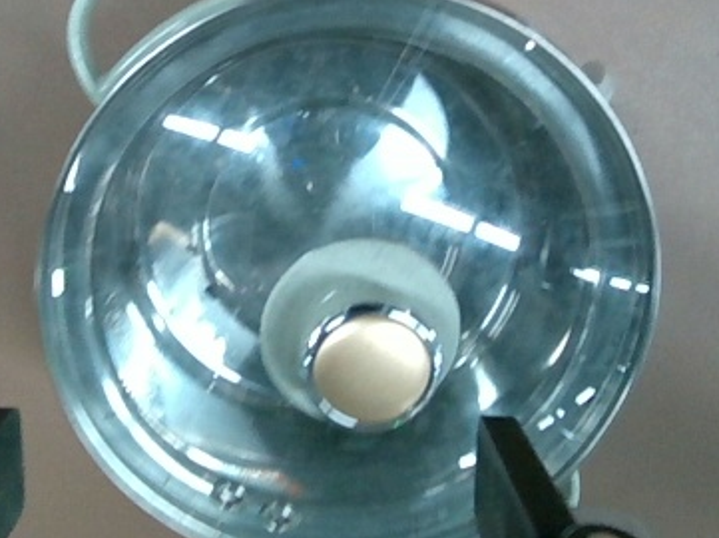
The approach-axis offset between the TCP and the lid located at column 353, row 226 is 8.9 in.
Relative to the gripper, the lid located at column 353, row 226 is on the right.
